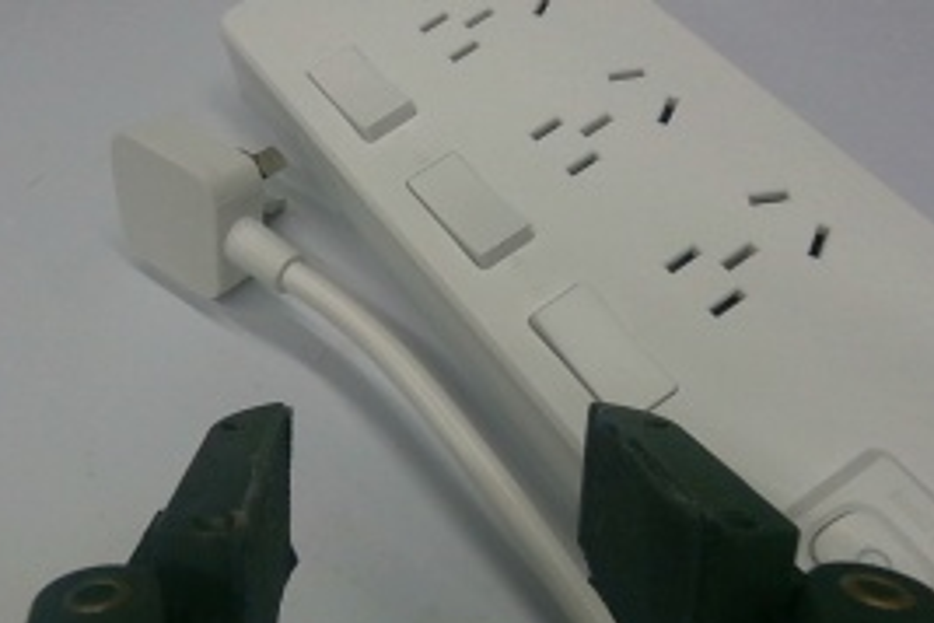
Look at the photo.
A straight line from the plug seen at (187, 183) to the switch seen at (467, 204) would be 6 centimetres long.
